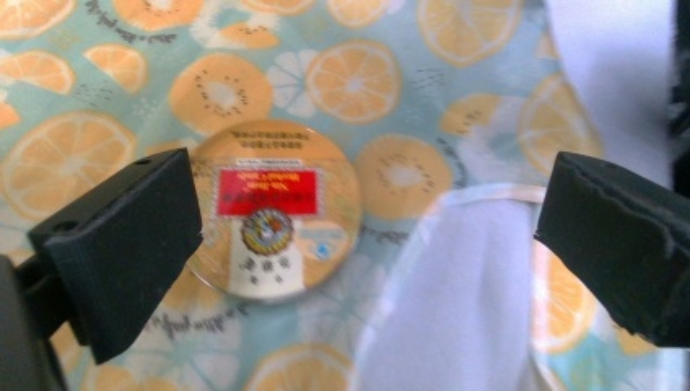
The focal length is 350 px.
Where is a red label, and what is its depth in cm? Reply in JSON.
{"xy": [253, 189], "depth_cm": 13.2}
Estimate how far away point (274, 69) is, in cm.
18.3
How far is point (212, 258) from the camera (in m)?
0.12
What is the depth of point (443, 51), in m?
0.18
